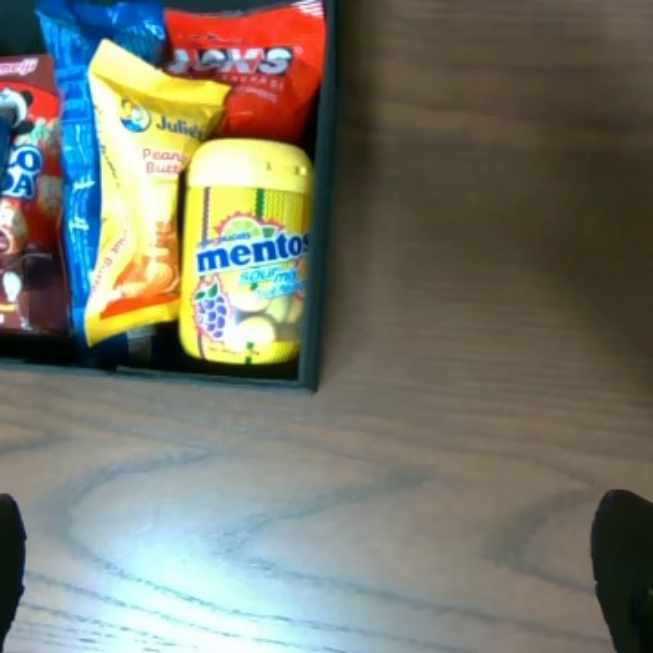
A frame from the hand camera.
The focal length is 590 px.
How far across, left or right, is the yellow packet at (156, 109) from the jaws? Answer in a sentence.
The left-right offset of the yellow packet with respect to the end effector is 2.3 in to the left.
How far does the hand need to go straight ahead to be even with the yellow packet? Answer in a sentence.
For the fingertips to be even with the yellow packet, the arm must advance 7.2 in.
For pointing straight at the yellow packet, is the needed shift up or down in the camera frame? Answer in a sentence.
To point right at the yellow packet, the image-frame shift for the gripper is up.
